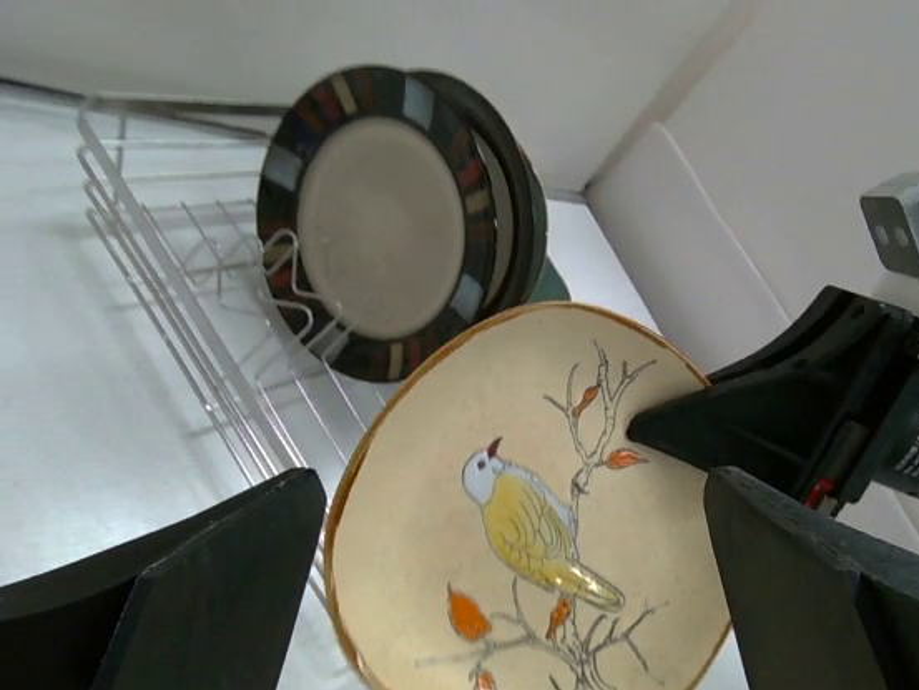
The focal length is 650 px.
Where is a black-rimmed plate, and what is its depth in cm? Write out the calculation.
Pixel: (379, 216)
Opposite edges: (368, 66), (383, 382)
Size in the image = sqrt((383 - 368)^2 + (382 - 66)^2) = 316 px
True size ≈ 21.9 cm
Distance = focal length * true size / size in the image = 650 * 21.9 / 316 = 45.0 cm
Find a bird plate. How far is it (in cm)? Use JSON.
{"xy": [532, 532], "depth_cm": 28.9}
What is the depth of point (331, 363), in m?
0.515
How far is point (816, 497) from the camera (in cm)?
28.8
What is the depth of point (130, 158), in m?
0.521
